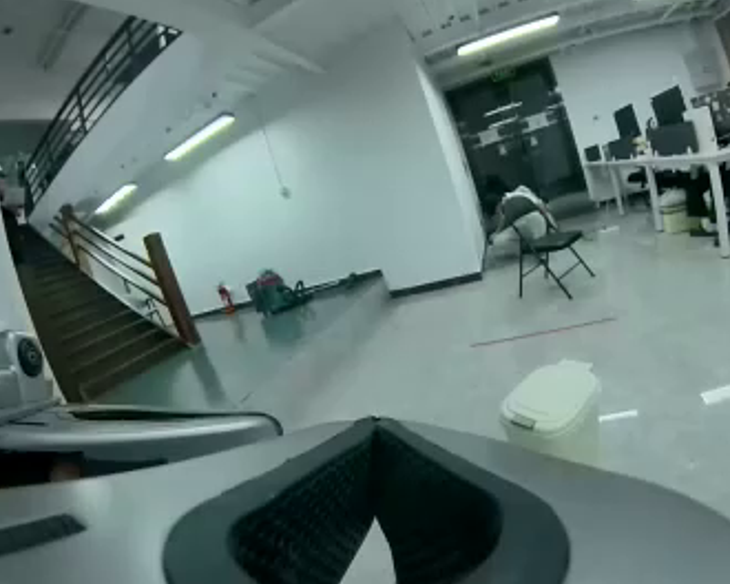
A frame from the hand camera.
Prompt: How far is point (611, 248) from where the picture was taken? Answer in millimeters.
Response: 2671 millimeters

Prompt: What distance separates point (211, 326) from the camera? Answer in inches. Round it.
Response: 160 inches

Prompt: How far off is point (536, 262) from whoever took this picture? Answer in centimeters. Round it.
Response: 315 centimeters

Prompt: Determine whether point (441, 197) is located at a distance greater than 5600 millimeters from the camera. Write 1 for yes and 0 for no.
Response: 0

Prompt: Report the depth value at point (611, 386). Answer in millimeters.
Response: 1213 millimeters

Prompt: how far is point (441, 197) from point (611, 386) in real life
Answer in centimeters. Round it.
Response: 244 centimeters

